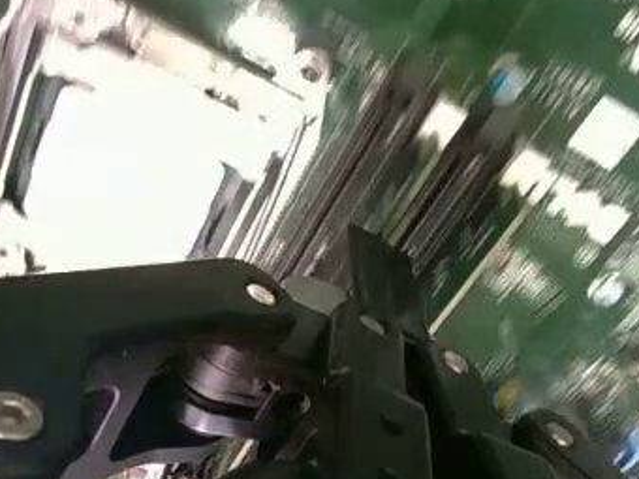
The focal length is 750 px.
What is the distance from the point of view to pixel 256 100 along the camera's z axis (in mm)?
176

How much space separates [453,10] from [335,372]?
3.72 inches

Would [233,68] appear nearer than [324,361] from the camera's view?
No

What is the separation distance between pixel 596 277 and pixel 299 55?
0.093m

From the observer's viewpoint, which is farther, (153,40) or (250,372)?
(153,40)

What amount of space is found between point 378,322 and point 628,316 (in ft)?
0.314

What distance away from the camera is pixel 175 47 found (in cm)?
17.2

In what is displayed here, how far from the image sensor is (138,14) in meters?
0.169

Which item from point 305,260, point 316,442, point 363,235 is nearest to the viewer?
point 316,442

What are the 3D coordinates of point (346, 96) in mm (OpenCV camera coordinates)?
(6, -33, 177)

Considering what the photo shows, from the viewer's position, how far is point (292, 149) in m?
0.182

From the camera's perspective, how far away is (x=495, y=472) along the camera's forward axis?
9.6 centimetres

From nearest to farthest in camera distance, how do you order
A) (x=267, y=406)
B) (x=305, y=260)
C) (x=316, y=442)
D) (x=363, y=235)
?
(x=316, y=442), (x=267, y=406), (x=363, y=235), (x=305, y=260)

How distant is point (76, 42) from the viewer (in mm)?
173

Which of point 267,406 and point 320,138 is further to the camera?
point 320,138

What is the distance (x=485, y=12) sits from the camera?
0.165 metres

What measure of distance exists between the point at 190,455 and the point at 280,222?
9.3 centimetres

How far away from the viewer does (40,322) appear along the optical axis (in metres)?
0.087

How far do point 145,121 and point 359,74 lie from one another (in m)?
0.051

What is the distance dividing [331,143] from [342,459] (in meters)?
0.109

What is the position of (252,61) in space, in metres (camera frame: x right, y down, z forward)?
(-0.015, -0.040, 0.175)

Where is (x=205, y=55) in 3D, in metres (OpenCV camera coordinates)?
(-0.026, -0.041, 0.173)

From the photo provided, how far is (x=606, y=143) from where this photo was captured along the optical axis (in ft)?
0.575
